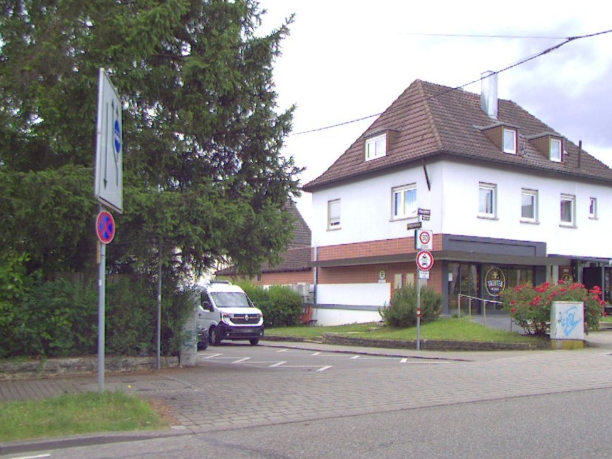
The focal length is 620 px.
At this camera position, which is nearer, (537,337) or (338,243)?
(537,337)

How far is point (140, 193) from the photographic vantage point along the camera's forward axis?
395 inches

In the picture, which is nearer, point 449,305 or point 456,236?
point 449,305

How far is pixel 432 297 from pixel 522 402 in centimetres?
1454

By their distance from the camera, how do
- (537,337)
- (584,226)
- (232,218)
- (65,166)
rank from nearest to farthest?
(65,166) < (232,218) < (537,337) < (584,226)

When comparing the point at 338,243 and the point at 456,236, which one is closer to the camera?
the point at 456,236

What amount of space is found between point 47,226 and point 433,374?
7288 millimetres

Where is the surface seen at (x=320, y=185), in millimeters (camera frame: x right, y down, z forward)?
(702, -2217, 33120)

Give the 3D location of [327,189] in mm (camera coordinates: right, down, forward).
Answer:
(1052, -1977, 32507)

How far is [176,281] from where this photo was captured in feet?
42.0

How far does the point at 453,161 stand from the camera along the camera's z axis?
2642cm

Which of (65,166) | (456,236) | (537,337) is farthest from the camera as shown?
(456,236)

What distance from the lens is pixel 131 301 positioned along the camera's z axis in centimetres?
1132

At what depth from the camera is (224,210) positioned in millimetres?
10858

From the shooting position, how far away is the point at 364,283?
96.6ft

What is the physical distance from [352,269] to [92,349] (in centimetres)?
2058

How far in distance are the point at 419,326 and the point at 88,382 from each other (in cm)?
1407

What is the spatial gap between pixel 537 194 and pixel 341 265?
9432 millimetres

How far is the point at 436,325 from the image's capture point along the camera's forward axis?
20674mm

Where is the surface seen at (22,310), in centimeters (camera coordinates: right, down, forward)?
(-450, 122, 937)

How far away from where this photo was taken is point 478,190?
27.7 metres

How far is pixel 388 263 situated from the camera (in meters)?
28.1

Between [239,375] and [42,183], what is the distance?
4367 millimetres
